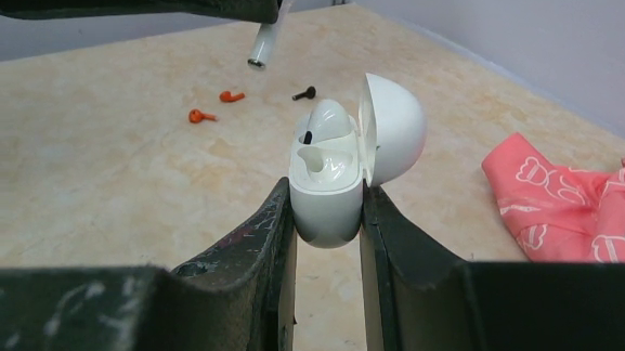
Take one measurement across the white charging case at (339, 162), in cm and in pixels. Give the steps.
Actual size: about 4.7 cm
Edges: (295, 218), (401, 87)
Size in pixels = sqrt((401 - 295)^2 + (218 - 87)^2) = 169 px
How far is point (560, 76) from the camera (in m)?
0.629
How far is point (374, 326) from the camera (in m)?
0.098
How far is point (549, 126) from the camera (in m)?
0.577
